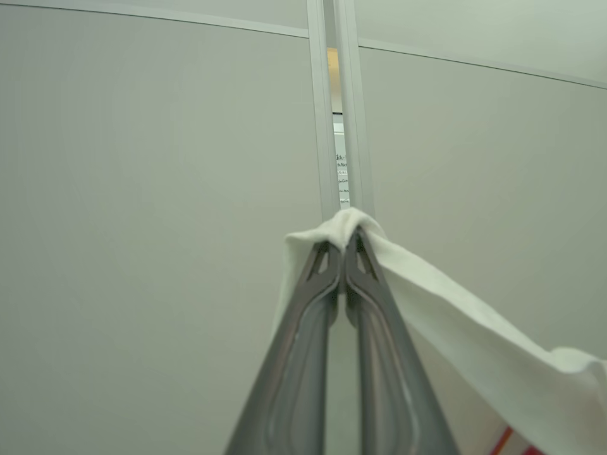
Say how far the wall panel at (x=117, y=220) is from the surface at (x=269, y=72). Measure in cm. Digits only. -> 32.3
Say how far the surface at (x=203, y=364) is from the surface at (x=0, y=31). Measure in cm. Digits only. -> 55.9
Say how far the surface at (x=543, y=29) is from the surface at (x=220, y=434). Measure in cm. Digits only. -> 101.2
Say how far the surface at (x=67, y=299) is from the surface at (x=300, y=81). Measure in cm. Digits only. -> 45.8
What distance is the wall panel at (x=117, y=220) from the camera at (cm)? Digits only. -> 43.2
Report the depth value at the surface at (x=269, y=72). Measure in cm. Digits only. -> 50.9
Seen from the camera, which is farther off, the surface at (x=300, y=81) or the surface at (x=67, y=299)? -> surface at (x=300, y=81)
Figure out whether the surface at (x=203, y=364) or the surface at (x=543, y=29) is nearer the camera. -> surface at (x=203, y=364)
